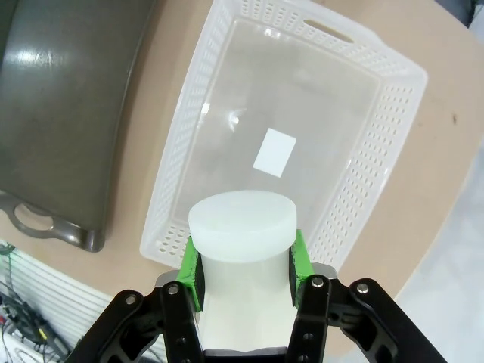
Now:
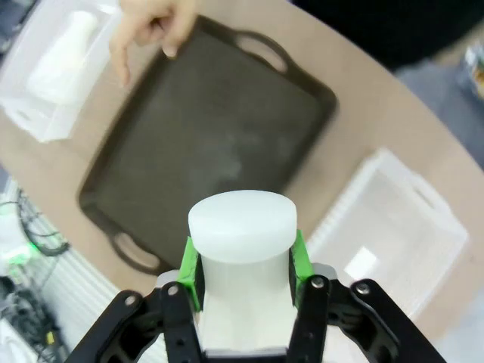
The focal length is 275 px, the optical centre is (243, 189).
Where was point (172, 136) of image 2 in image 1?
[22, 86]
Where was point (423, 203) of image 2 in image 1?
[337, 42]
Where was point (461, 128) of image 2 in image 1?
out of view
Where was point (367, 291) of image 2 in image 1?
on the gripper
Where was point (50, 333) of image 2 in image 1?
[40, 327]
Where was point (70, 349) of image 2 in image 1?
[66, 340]
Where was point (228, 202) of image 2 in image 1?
moved
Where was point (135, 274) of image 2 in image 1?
[47, 243]
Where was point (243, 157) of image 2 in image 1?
[84, 72]
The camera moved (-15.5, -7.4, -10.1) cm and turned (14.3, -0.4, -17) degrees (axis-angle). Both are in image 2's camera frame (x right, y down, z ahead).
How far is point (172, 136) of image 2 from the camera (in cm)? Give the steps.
Match in image 1: (22, 86)
Lens distortion: too large to triangulate
Depth ≈ 42.0 cm
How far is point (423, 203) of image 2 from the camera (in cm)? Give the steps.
Match in image 1: (337, 42)
Lens distortion: too large to triangulate
Depth ≈ 36.5 cm
